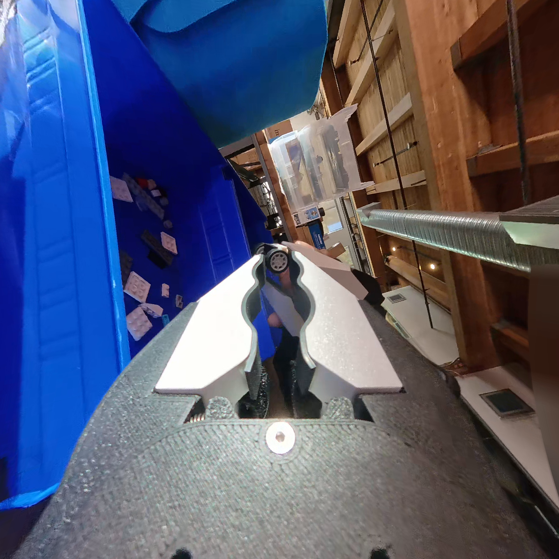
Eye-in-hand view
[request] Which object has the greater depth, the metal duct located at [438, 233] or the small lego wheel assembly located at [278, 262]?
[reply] metal duct
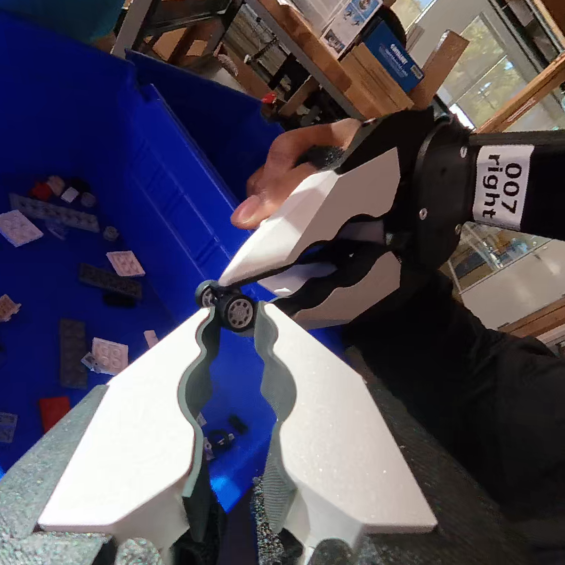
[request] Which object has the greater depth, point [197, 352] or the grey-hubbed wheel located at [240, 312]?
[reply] grey-hubbed wheel located at [240, 312]
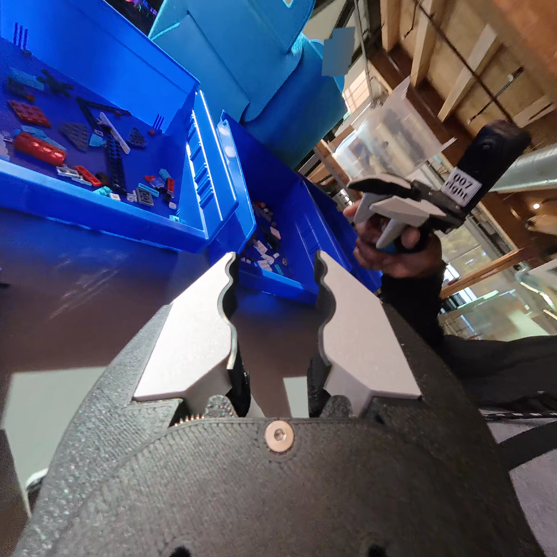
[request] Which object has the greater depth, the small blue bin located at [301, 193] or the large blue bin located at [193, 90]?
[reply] small blue bin
